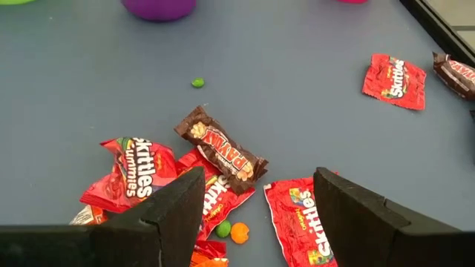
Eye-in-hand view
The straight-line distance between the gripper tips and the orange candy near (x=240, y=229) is 112mm.
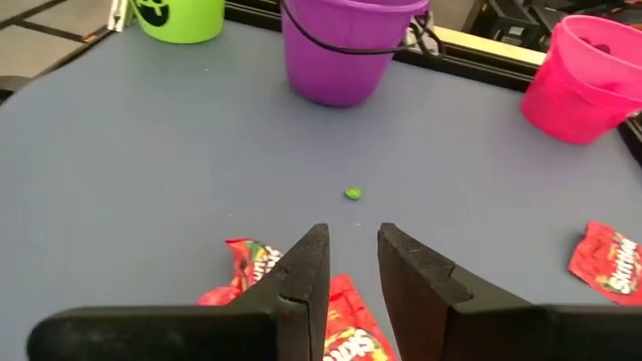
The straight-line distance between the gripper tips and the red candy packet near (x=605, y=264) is 316mm.
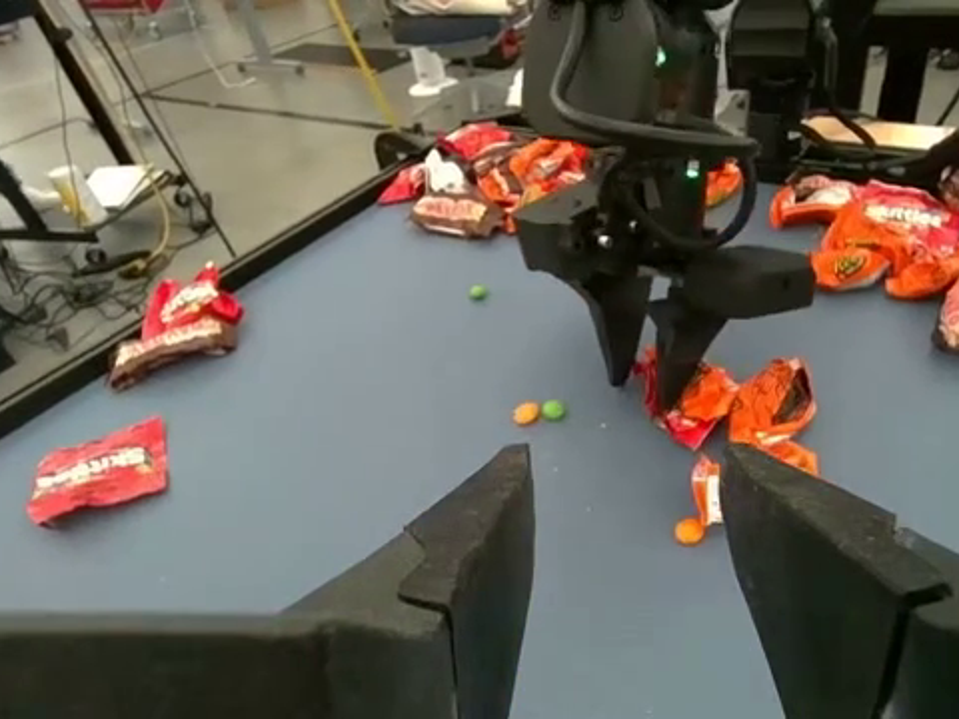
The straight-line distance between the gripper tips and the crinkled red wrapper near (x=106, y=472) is 423mm.
